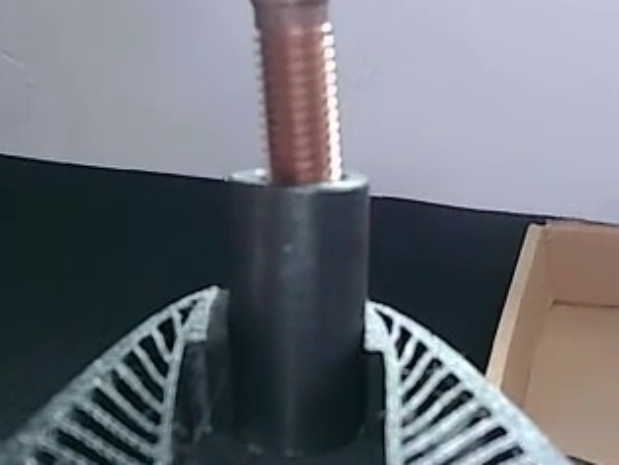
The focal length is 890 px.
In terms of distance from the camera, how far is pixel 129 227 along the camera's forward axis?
537 millimetres

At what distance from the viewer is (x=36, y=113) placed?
2.110ft

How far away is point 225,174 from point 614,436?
32.5 cm

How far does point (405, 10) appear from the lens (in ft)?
1.565

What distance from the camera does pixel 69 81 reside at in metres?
0.615

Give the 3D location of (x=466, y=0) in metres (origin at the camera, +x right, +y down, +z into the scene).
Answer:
(0.082, -0.120, 0.459)

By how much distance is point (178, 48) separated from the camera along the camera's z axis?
1.833 feet

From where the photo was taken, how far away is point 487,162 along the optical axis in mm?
492

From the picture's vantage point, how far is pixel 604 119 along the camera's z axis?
45.2 cm

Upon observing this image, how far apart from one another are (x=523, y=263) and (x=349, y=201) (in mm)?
257

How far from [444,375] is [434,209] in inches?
15.73

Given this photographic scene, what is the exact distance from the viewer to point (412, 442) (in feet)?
0.343

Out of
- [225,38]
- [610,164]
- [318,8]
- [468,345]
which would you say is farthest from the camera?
[225,38]

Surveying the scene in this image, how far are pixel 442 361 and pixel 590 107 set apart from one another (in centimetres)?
36.6

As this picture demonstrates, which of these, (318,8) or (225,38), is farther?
(225,38)

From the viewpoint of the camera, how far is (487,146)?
488 mm

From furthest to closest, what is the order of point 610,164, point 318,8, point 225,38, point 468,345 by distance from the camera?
point 225,38 > point 610,164 > point 468,345 > point 318,8

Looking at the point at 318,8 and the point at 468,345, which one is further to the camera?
the point at 468,345

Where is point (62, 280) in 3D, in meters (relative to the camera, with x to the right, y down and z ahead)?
(-0.133, 0.026, 0.486)

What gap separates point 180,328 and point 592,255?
0.301 meters

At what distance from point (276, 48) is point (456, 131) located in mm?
393

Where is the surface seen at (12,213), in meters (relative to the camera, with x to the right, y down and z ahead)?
(-0.191, -0.012, 0.578)
